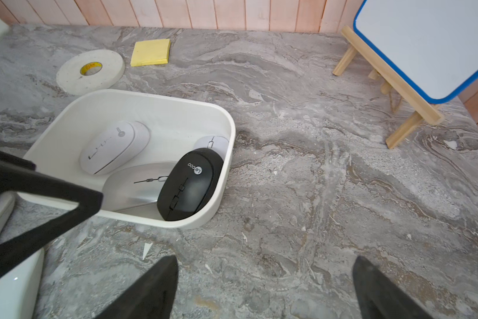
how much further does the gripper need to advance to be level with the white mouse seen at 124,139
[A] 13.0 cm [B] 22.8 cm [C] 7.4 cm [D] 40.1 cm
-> [B]
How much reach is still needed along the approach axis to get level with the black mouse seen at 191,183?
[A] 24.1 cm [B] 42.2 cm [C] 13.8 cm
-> [C]
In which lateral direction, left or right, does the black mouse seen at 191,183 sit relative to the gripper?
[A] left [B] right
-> [A]
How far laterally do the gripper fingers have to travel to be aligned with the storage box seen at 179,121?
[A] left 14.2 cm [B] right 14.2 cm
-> [A]
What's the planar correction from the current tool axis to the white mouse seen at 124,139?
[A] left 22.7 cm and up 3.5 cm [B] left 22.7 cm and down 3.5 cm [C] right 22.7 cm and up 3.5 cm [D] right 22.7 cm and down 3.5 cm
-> [B]
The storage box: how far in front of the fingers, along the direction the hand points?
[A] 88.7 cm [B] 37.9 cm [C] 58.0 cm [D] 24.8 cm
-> [D]
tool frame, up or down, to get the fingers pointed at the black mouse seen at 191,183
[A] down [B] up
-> [A]
